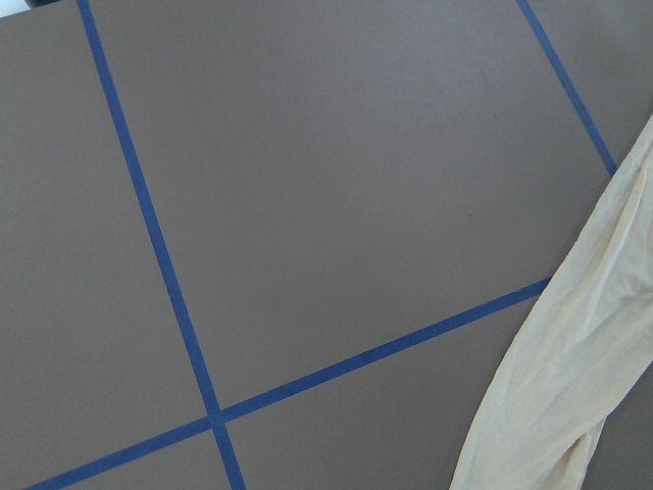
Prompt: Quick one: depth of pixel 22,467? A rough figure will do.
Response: 35 cm

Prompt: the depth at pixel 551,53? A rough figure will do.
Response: 46 cm

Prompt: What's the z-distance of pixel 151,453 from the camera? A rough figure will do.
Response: 36 cm

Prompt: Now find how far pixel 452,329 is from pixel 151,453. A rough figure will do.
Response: 25 cm

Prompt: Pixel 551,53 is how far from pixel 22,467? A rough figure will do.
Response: 57 cm

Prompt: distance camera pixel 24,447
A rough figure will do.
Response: 35 cm

